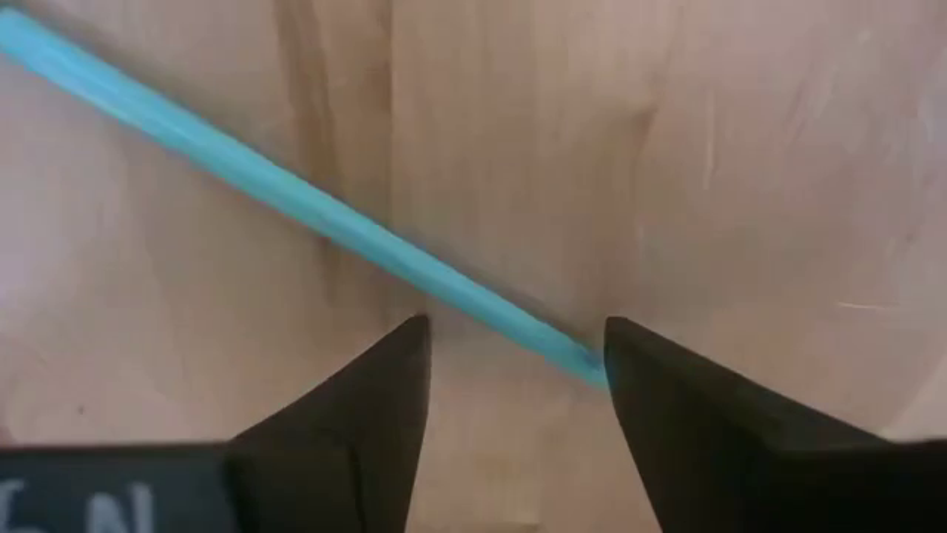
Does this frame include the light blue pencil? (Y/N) Y
